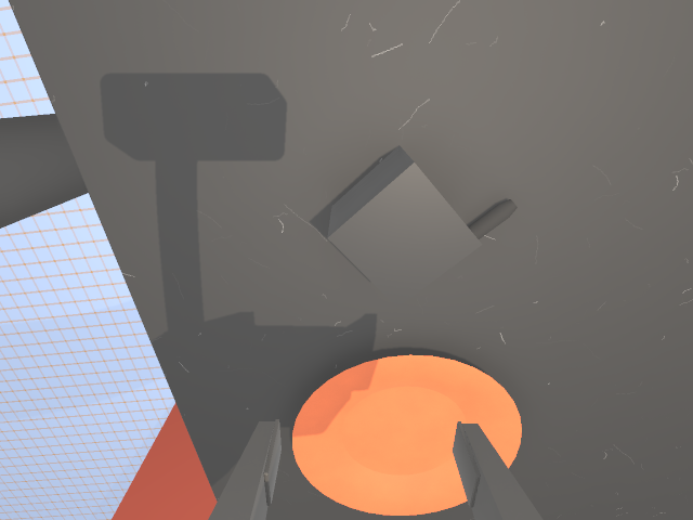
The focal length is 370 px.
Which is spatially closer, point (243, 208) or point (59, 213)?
point (243, 208)

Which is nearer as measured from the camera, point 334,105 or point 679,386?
point 334,105

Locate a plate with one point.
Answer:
(400, 432)

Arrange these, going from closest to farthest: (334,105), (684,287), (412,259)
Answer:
(412,259)
(334,105)
(684,287)

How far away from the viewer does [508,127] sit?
0.214 metres

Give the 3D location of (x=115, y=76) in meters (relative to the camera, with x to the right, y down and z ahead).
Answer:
(-0.128, -0.101, 0.204)

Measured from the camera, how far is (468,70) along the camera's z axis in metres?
0.202

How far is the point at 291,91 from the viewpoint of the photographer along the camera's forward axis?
20.7 cm

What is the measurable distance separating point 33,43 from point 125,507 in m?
1.167

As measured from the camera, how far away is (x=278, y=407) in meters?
0.308

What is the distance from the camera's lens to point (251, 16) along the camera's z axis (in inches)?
7.57

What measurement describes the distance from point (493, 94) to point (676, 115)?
0.106m

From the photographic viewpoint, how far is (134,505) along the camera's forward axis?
977mm

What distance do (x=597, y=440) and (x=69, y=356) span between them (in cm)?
164.4

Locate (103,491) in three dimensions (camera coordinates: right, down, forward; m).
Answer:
(-1.117, 1.063, 1.704)

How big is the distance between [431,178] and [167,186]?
0.164m

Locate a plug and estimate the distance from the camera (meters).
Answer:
(493, 218), 0.227 meters

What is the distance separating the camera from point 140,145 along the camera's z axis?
220 millimetres

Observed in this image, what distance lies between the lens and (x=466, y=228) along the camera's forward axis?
0.182 meters
